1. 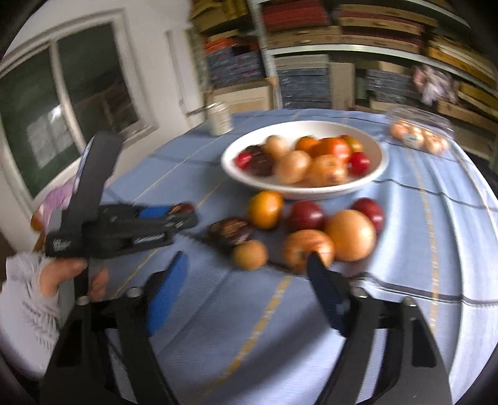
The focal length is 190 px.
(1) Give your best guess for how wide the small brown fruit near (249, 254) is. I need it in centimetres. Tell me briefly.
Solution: Just about 3.3 centimeters.
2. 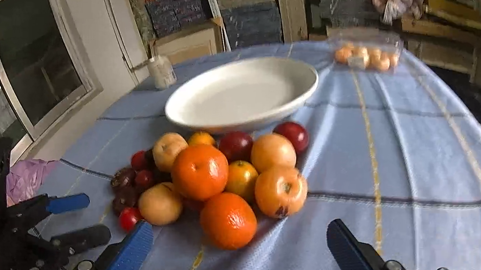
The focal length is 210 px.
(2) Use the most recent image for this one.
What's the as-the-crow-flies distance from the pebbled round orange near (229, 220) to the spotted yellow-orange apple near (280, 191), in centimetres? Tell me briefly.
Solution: Straight line: 4.7 centimeters.
